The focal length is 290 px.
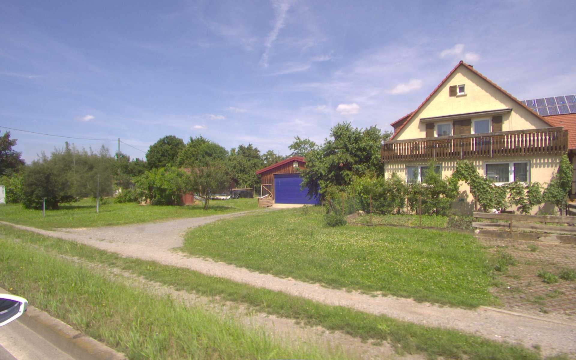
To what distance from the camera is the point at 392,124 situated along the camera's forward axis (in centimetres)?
2238

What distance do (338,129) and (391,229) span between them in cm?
1543

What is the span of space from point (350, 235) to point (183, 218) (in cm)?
1234

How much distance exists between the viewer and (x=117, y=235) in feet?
40.0

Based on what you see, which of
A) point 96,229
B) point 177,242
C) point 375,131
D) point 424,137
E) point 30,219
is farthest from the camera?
point 375,131

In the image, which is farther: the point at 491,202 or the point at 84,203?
the point at 84,203

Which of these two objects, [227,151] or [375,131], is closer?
[375,131]

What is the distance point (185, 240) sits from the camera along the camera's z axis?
34.6 ft

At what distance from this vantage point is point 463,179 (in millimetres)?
16110

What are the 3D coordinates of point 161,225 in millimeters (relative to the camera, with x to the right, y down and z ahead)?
(-6628, 1992, 15415)

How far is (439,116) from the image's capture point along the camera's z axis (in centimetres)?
1943

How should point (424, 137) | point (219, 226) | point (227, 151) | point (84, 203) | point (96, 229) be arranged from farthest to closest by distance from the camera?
point (227, 151) > point (84, 203) > point (424, 137) > point (96, 229) > point (219, 226)

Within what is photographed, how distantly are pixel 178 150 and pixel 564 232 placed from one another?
64.4 metres

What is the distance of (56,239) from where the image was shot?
10.1 metres

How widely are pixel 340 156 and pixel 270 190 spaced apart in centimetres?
1265

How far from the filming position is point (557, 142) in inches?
582

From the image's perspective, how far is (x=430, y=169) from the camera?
60.1 feet

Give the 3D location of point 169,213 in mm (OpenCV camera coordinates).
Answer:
(-8030, 1838, 19877)

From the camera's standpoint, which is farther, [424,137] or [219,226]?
[424,137]

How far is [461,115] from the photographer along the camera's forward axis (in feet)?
61.6

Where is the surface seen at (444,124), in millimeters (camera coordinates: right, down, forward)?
(10322, -3892, 19468)

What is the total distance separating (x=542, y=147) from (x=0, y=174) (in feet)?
160

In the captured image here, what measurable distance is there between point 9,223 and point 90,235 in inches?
252
